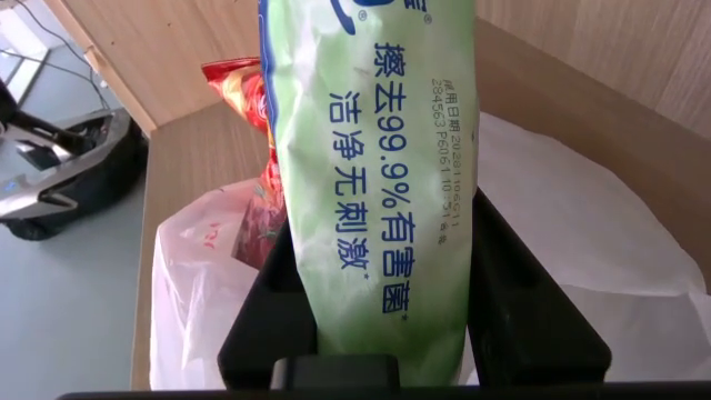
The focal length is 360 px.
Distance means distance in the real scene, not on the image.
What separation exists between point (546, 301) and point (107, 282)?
61.13 inches

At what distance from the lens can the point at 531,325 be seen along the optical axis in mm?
71

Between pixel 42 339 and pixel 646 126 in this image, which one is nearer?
pixel 646 126

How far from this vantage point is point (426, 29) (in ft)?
0.237

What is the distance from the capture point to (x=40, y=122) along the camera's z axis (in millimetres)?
1518

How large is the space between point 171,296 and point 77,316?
4.507 ft

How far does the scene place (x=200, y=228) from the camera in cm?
22.2

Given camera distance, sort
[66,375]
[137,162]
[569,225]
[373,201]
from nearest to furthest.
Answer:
[373,201] → [569,225] → [66,375] → [137,162]

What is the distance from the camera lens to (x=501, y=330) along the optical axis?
7.3cm

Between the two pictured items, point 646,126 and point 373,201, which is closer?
point 373,201

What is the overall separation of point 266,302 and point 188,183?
1.147 feet

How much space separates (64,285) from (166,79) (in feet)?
4.217

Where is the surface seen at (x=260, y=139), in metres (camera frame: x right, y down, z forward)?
(-0.105, -0.067, 0.407)

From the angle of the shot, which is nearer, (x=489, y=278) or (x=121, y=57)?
(x=489, y=278)

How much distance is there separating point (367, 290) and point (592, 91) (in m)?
0.406

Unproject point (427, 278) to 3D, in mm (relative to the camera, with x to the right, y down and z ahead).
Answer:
(15, 17, 77)

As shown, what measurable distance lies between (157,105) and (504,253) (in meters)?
0.517

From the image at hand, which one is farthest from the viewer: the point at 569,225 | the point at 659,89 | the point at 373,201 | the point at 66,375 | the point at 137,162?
the point at 137,162

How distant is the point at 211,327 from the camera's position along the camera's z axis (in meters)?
0.175

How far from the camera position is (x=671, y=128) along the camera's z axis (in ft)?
1.030

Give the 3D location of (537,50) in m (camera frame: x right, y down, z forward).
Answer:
(0.222, -0.180, 0.439)

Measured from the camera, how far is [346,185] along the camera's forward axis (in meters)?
0.072

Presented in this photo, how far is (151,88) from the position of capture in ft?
1.540
